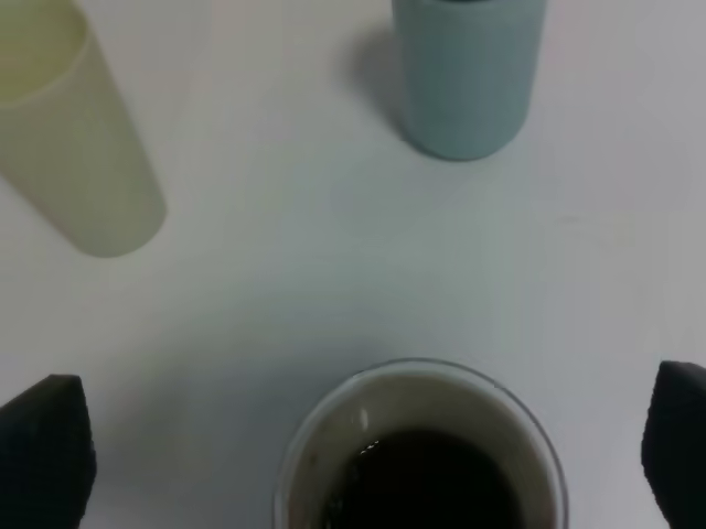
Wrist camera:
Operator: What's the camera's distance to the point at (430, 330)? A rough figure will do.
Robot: 30 cm
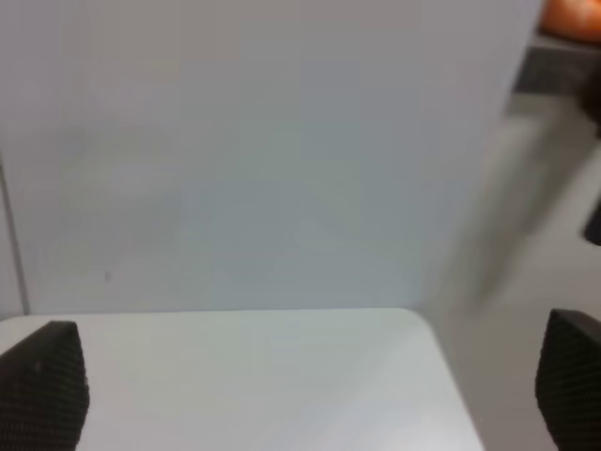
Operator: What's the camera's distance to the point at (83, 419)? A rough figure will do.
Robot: 12 cm
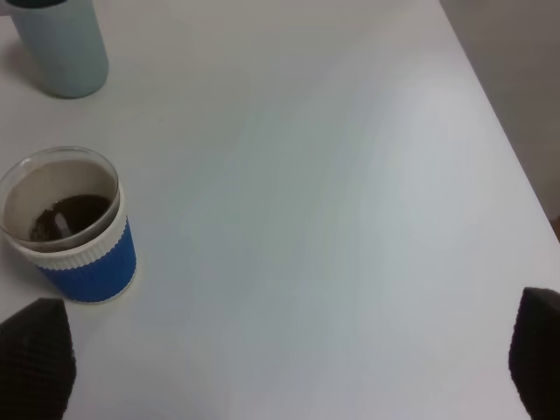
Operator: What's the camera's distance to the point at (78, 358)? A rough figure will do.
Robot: 35 cm
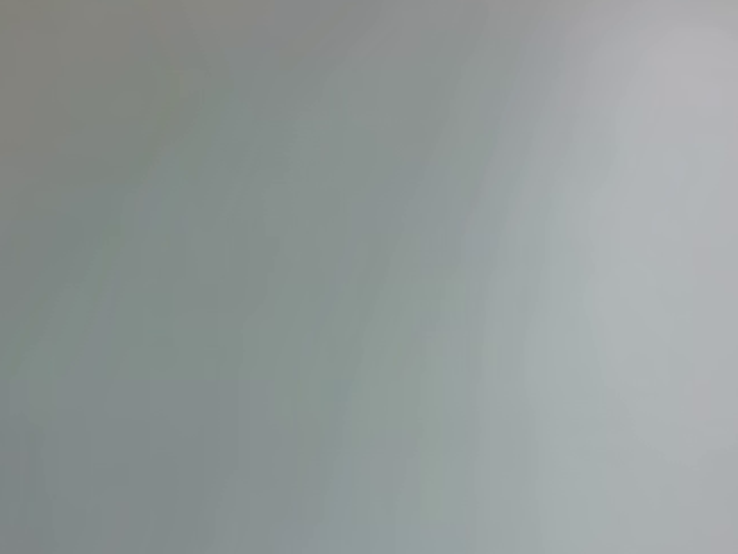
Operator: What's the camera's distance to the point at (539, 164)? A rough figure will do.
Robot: 51 cm
